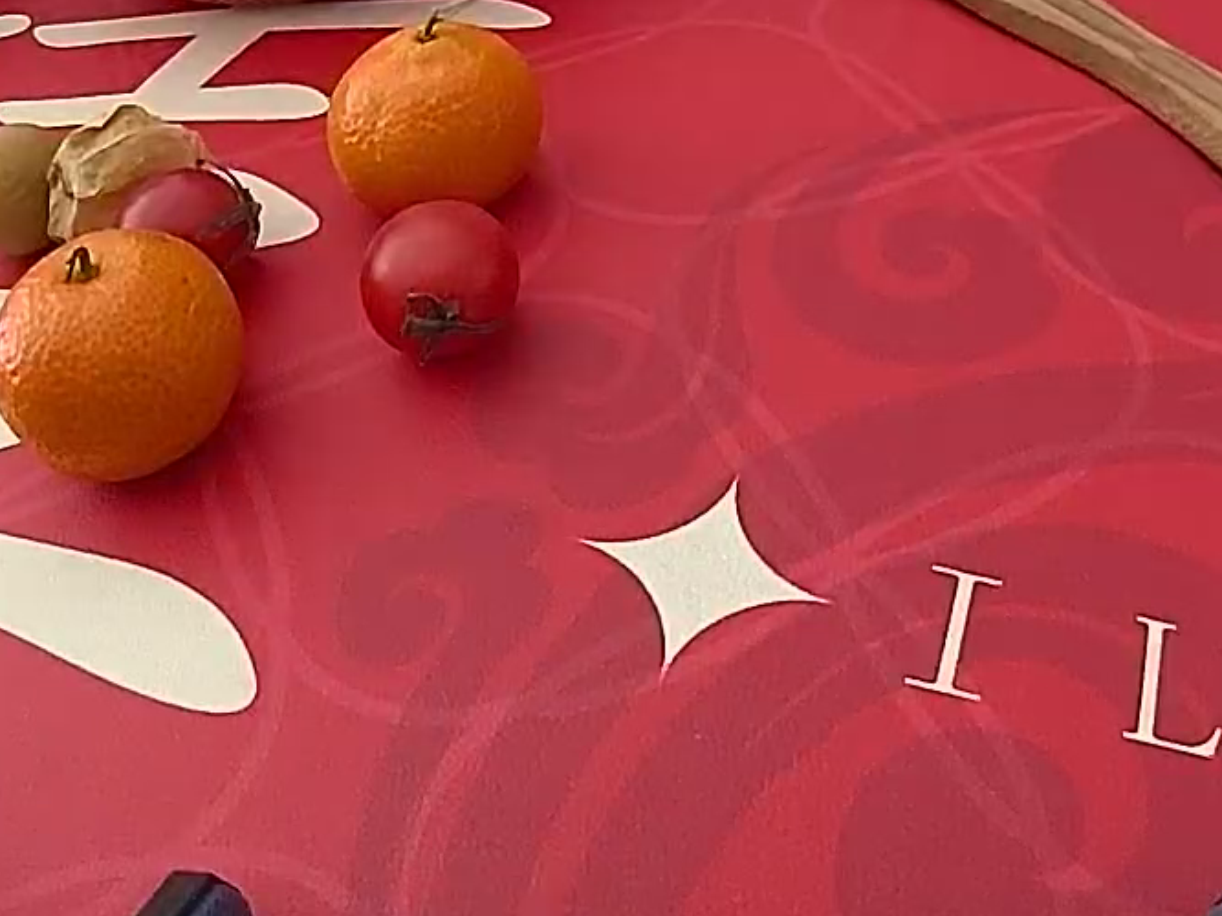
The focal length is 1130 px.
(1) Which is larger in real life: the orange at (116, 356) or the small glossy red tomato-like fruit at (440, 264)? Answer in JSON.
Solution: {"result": "orange"}
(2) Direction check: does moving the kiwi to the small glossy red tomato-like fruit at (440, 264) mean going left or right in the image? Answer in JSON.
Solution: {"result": "right"}
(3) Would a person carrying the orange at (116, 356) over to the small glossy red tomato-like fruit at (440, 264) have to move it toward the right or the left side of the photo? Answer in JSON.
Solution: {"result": "right"}
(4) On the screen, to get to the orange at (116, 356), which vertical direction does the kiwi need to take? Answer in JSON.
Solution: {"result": "down"}
